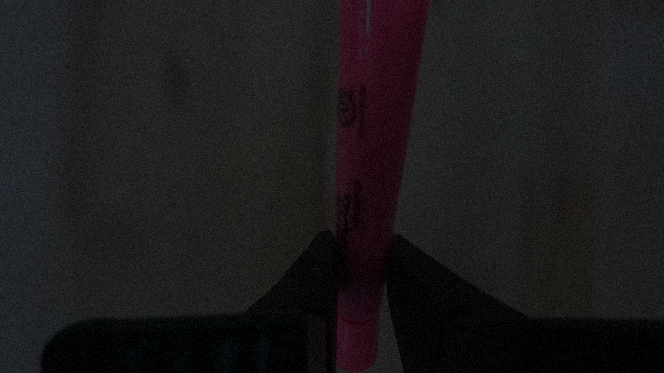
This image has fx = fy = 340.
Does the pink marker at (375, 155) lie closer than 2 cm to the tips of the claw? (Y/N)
N.
